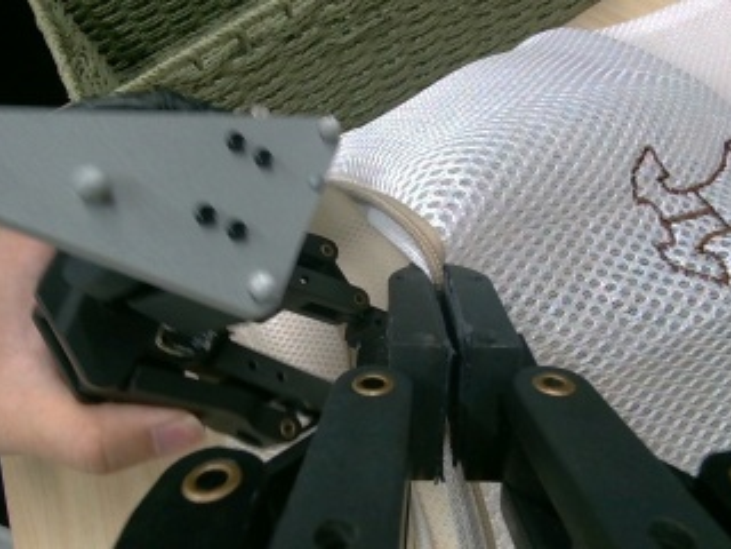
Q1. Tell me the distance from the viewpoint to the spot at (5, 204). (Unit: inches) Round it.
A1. 3

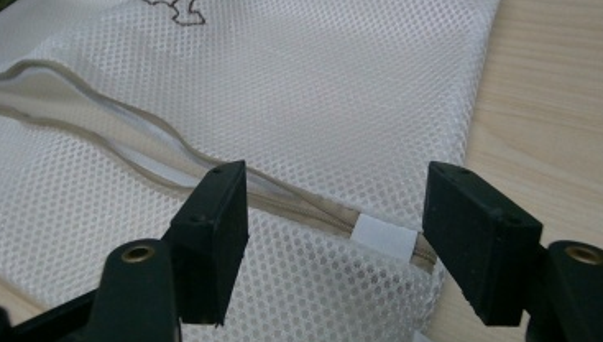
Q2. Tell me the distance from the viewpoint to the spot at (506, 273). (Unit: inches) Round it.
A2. 3

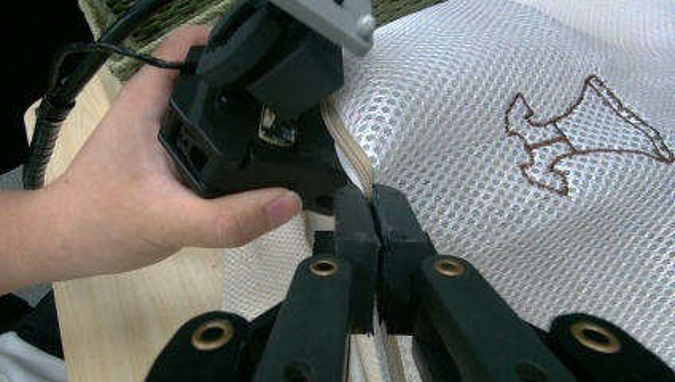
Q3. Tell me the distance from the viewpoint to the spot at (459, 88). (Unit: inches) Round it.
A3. 6

